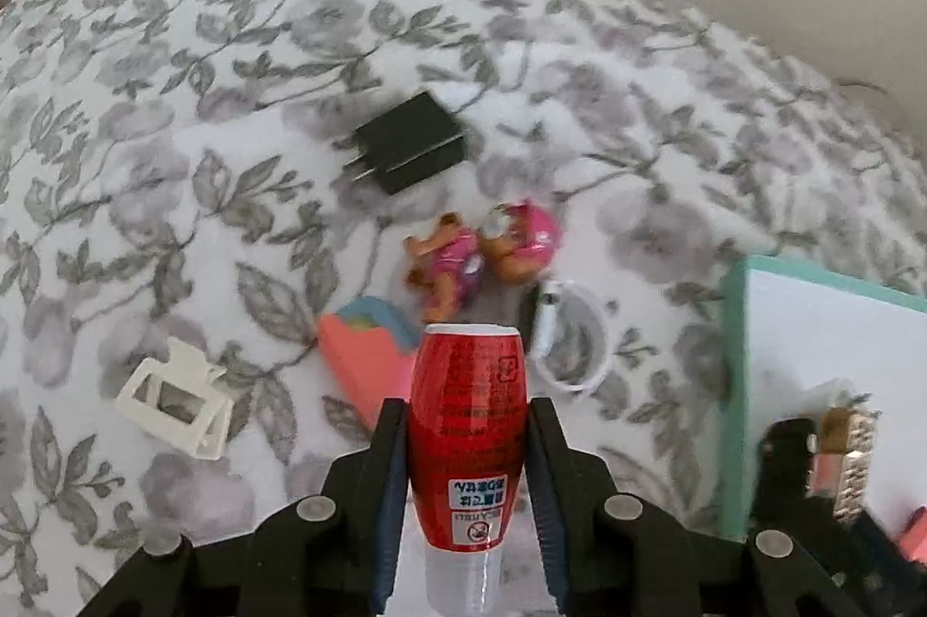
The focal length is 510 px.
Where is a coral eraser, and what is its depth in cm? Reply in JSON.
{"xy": [366, 369], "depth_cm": 22.3}
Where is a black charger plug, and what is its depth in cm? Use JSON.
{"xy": [411, 143], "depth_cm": 27.0}
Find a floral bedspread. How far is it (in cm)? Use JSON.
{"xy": [77, 180], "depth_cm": 27.3}
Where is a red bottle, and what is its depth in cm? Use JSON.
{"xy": [469, 427], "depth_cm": 10.3}
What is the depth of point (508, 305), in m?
0.263
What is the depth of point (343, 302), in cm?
25.7
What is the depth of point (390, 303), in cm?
24.2
